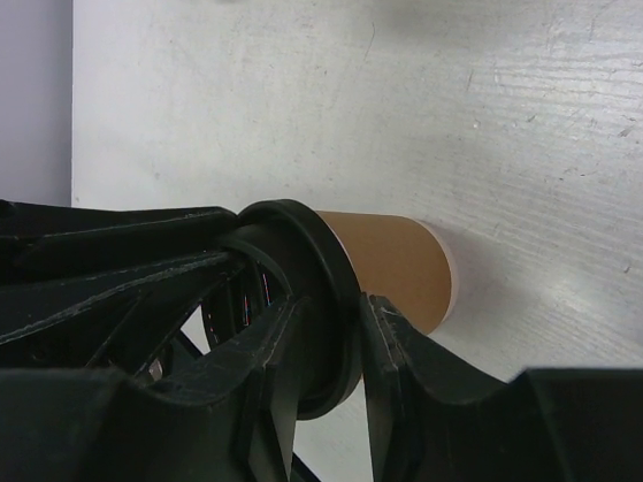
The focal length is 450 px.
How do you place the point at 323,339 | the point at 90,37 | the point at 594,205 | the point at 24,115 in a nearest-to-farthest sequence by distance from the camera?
1. the point at 323,339
2. the point at 594,205
3. the point at 90,37
4. the point at 24,115

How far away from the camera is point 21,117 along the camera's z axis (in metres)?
0.638

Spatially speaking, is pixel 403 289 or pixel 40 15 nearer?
pixel 403 289

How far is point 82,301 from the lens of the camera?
14.8 centimetres

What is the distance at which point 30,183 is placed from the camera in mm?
678

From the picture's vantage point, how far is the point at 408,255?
0.195m

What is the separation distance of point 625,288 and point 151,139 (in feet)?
1.425

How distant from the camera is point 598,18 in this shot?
0.168 metres

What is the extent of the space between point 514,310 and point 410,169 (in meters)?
0.088

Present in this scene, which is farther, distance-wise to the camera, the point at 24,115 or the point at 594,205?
the point at 24,115

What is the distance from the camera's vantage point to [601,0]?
0.166m

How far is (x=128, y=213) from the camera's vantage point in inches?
6.60

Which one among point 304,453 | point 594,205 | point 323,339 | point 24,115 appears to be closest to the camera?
point 323,339

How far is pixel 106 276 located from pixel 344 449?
0.692 feet

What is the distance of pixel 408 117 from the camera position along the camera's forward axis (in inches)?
9.28

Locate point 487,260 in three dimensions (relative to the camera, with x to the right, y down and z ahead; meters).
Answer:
(0.078, 0.009, 0.212)

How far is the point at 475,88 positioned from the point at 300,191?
0.445 ft

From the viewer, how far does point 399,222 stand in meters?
0.218

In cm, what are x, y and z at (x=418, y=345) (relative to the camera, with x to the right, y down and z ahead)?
(2.1, 2.3, 9.9)

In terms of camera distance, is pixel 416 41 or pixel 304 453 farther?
pixel 304 453

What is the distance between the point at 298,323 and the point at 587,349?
0.430 ft

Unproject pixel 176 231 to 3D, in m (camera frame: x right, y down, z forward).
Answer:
(-0.055, -0.004, 0.173)

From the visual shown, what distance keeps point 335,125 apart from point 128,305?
0.165 meters
